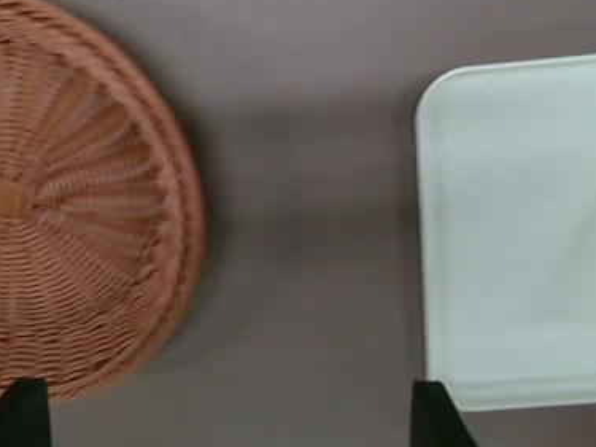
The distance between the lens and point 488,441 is 51.4 cm.
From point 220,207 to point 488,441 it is 29.0 cm.
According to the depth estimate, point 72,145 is 42.2 cm from the camera.
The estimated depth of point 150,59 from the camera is 41.5 cm.
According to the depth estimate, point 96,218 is 44.2 cm from the camera.
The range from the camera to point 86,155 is 42.5 cm.
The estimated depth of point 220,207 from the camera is 45.1 cm.
